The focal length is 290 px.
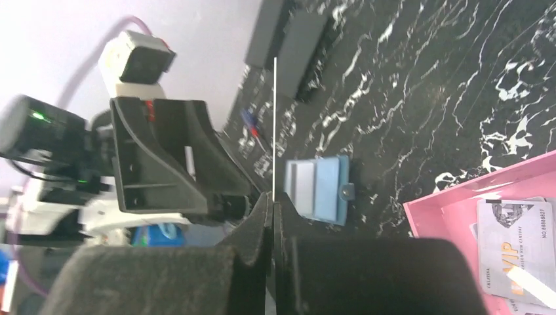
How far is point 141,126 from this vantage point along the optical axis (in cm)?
23.8

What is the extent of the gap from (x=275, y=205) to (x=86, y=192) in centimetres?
30.7

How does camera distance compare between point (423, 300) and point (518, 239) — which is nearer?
point (423, 300)

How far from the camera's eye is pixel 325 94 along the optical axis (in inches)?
19.95

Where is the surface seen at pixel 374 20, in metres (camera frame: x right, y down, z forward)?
(0.151, -0.219, 0.442)

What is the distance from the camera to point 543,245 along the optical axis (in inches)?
9.70

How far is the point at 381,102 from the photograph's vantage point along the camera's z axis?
41.2 cm

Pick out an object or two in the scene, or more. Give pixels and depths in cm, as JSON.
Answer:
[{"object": "card holder", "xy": [318, 190], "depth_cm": 46.8}]

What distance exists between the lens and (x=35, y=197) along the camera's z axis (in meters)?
0.36

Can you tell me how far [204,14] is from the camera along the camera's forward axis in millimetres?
688

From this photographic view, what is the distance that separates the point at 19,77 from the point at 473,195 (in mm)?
819

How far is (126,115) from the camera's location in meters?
0.23

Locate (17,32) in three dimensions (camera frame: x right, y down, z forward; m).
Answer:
(-0.506, -0.248, 0.546)

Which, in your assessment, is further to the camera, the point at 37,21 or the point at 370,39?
the point at 37,21

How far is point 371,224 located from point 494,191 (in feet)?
0.51

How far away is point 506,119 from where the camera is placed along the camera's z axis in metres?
0.29

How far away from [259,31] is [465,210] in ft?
1.86

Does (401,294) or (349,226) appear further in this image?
(349,226)
